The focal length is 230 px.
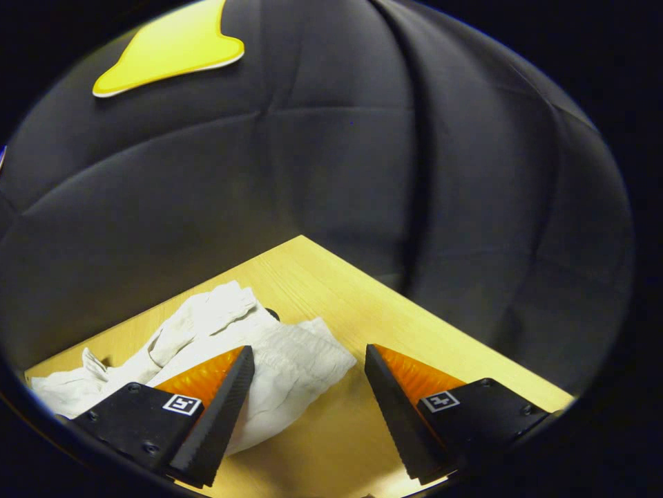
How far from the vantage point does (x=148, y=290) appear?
0.25 meters

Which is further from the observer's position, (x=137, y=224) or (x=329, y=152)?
(x=329, y=152)

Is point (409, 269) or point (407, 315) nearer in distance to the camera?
point (407, 315)

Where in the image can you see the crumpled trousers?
(194, 318)

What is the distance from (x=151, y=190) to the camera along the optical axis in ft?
0.63

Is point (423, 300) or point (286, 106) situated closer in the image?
point (286, 106)

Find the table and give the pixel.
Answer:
(360, 304)

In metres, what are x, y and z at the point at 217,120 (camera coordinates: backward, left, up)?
(-0.198, 0.131, 0.179)

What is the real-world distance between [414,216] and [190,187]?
1.389 feet

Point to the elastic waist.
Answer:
[304,360]

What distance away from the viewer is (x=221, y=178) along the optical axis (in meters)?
0.25

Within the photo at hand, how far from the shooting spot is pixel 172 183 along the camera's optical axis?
207 millimetres

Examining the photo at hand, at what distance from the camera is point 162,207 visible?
0.21m

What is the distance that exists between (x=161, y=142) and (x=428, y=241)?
51.9 centimetres

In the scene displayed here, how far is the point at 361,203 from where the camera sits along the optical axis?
16.43 inches

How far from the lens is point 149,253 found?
0.746 feet

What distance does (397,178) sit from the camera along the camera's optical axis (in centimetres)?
40.5

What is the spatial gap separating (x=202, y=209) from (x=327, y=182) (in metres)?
0.21

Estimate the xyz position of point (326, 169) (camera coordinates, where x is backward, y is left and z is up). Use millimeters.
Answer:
(-346, 6, 151)

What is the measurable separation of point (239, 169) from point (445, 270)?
1.569ft
